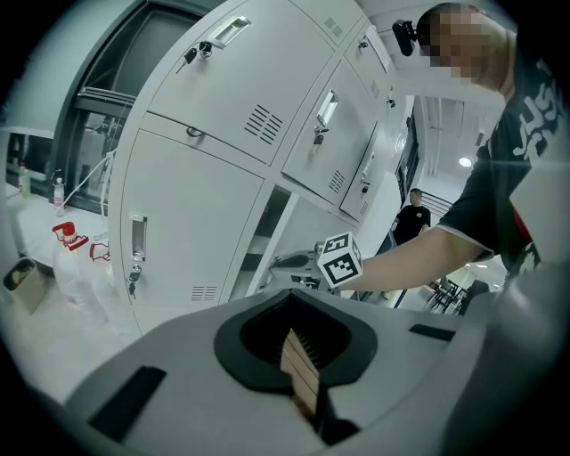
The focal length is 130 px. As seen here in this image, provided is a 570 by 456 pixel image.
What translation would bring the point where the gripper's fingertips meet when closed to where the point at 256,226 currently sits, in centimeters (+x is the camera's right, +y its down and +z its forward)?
(-8.1, -5.2, 22.4)

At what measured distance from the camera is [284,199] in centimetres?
34.7

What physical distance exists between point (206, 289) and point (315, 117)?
0.542m

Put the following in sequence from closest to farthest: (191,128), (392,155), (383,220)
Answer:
1. (191,128)
2. (392,155)
3. (383,220)

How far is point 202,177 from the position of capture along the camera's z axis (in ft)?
0.730

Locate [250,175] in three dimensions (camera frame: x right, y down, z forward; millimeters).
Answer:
(-74, -107, 273)

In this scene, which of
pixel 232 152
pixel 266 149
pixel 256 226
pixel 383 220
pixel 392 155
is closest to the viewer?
pixel 232 152

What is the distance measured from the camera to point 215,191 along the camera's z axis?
0.246m

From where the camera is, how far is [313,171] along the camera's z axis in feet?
1.164

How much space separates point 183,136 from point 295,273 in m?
0.329

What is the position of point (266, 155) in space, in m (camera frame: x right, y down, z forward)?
(-0.040, -0.154, 0.271)

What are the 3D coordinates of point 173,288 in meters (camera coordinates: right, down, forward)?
(-0.287, 0.159, 0.268)

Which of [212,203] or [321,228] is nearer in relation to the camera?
[212,203]

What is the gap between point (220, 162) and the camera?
0.229m

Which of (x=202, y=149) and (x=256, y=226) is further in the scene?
(x=256, y=226)

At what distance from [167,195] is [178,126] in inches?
4.84

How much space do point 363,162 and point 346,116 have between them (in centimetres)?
19.9

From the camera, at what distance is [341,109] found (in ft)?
1.016

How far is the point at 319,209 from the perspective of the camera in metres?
0.438

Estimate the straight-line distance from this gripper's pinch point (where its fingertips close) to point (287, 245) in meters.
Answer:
0.314

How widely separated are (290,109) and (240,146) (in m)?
0.147

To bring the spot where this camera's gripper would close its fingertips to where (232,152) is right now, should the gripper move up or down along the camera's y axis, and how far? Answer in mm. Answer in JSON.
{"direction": "up", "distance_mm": 196}

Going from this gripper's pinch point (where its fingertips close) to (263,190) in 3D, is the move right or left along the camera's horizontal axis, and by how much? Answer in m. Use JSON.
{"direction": "left", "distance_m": 0.059}

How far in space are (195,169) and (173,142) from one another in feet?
0.205

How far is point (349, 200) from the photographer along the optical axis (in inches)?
19.54

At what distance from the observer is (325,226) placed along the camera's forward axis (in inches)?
19.61

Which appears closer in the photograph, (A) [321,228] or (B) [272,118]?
(B) [272,118]
